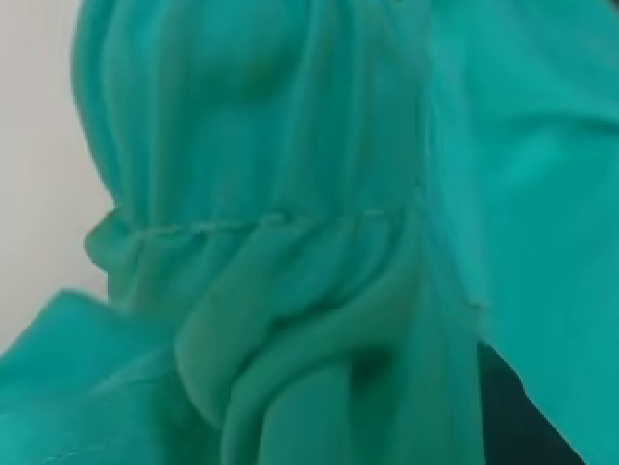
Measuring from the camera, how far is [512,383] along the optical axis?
0.070 m

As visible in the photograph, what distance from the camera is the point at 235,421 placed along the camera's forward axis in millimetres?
68

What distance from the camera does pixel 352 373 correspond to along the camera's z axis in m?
0.065

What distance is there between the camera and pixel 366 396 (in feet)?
0.215

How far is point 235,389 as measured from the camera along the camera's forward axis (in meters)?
0.068
